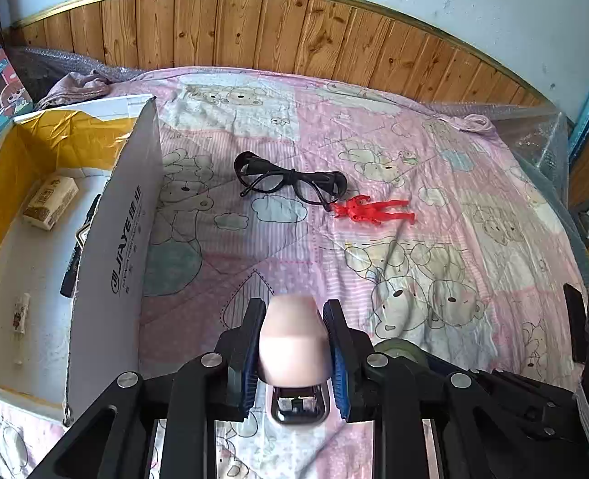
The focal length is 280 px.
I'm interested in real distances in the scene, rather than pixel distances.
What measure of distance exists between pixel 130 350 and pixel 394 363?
0.212 m

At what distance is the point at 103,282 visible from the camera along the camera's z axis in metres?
0.156

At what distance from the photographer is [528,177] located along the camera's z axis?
535 mm

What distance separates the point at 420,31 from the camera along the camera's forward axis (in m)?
0.458

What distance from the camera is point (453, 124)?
0.626 metres

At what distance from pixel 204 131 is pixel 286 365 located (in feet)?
1.355

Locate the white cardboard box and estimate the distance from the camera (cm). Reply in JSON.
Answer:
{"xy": [125, 244], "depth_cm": 20.4}

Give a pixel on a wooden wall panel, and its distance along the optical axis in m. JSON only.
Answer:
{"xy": [294, 30], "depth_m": 0.471}

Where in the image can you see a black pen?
(78, 244)

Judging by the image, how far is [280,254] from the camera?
305mm

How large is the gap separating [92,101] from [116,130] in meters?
0.051

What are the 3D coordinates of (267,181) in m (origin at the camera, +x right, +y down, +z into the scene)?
(-0.036, -0.077, 0.368)

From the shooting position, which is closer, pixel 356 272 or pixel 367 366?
pixel 367 366

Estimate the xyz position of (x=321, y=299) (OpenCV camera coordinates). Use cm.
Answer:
(2.8, 6.2, 28.5)

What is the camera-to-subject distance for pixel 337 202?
36.8cm

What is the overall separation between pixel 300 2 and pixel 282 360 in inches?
24.13

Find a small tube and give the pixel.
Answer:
(21, 317)

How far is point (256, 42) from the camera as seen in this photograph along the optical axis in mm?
488

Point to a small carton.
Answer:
(50, 201)

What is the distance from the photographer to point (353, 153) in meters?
0.445

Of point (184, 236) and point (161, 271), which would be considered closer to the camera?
point (161, 271)

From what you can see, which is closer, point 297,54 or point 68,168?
point 68,168

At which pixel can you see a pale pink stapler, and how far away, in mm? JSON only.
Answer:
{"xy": [292, 345], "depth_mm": 83}
